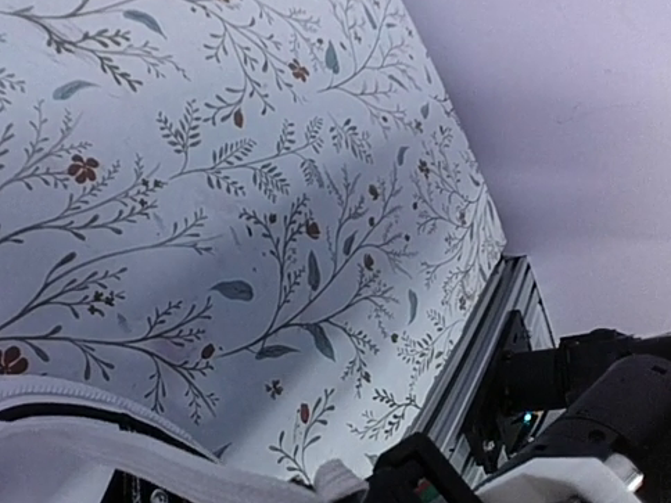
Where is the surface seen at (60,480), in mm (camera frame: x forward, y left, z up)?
(114, 82, -69)

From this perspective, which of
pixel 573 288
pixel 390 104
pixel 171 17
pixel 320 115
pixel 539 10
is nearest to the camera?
pixel 171 17

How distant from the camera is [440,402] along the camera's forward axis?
0.361 metres

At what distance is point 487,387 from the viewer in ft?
1.372

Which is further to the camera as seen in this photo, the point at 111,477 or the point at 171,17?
the point at 171,17

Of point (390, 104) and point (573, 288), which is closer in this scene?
point (390, 104)

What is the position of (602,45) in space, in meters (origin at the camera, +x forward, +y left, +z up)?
(0.446, -0.305, 0.235)

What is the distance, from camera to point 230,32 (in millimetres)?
268

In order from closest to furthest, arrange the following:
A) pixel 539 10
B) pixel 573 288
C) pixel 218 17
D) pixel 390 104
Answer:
pixel 218 17, pixel 390 104, pixel 539 10, pixel 573 288

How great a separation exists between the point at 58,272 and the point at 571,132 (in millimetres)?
548

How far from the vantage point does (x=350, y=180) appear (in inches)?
12.97

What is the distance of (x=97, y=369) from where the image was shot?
167mm

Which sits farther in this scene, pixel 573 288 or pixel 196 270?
pixel 573 288

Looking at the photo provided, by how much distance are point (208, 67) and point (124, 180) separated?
9.3 cm

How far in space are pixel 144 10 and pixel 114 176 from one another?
0.335 ft

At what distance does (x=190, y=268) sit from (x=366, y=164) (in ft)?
0.590

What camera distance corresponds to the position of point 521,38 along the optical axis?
1.589 ft

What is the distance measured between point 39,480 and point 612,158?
0.609 metres

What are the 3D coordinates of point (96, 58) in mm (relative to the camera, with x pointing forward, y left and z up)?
(193, 113, 93)

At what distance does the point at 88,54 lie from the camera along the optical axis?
0.190 m

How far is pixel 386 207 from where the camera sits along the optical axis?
35.9cm

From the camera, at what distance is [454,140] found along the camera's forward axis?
0.504 meters

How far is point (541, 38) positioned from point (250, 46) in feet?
1.215
